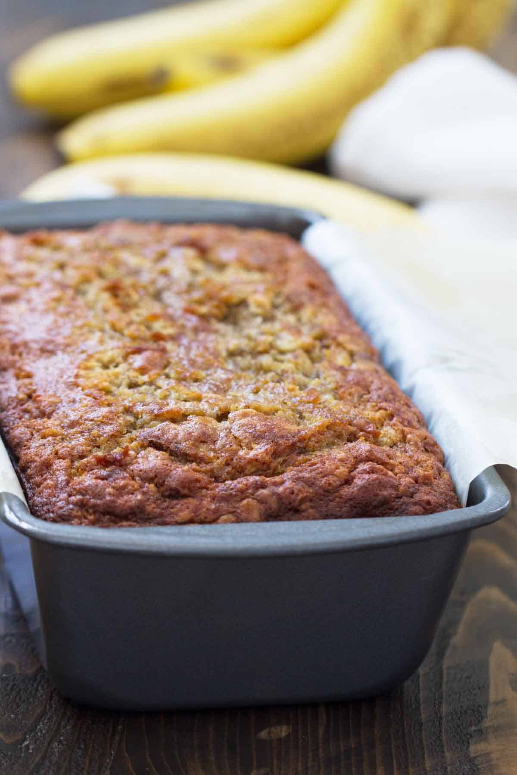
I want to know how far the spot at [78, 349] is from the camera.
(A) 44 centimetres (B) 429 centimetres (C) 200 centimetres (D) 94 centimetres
A
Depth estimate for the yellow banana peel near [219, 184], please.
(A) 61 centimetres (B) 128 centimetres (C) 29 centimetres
A
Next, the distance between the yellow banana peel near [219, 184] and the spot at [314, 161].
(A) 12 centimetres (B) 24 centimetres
A
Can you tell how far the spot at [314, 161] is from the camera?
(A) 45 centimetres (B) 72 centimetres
B
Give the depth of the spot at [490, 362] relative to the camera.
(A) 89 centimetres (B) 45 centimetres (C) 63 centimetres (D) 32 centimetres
B
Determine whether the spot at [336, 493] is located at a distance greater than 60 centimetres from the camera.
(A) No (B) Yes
A
